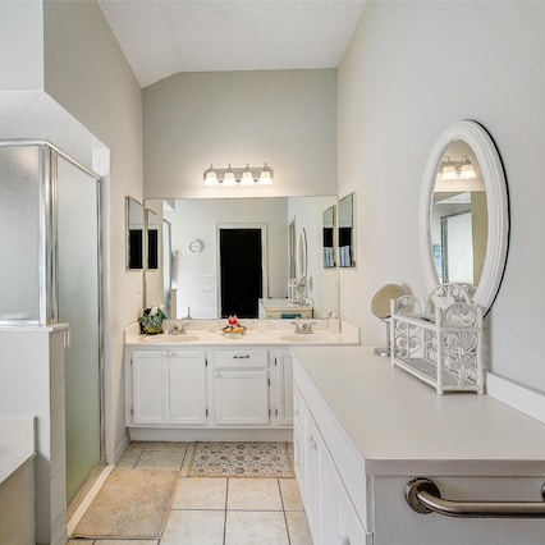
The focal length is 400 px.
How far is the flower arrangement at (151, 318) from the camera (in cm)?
323.4
